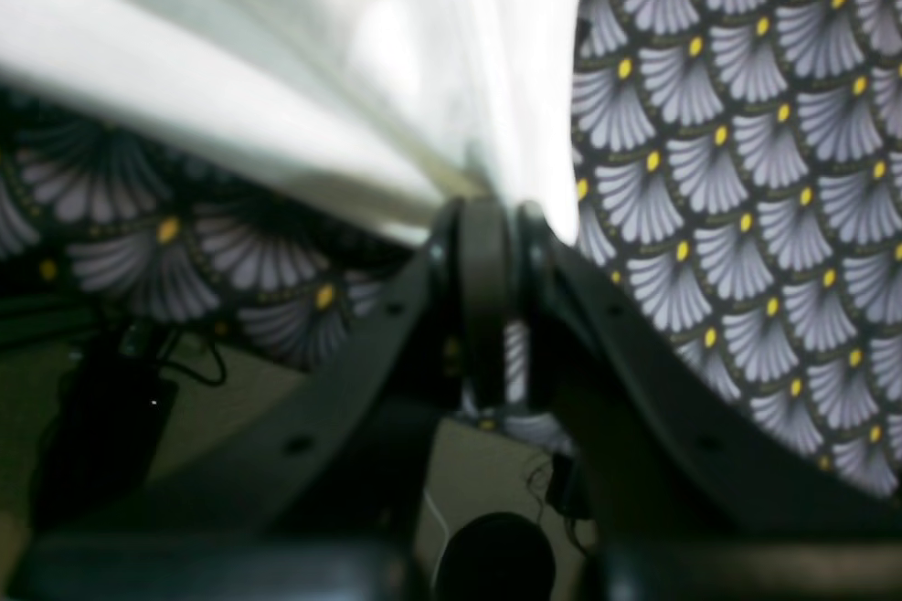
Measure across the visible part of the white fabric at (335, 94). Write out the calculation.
True span ≈ 12.2 cm
Edges: (37, 94), (569, 94)
Span in pixels = 569 − 37 = 532 px
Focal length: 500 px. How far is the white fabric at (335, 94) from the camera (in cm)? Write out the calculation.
Distance from the camera = focal length × true span ÷ span in pixels = 500 × 12.2 ÷ 532 = 11.5 cm
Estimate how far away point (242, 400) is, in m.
0.793
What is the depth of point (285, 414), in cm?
6.2
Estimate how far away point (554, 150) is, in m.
0.132
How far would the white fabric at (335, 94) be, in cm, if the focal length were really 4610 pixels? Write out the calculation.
Distance from the camera = focal length × true span ÷ span in pixels = 4610 × 12.2 ÷ 532 = 105.7 cm
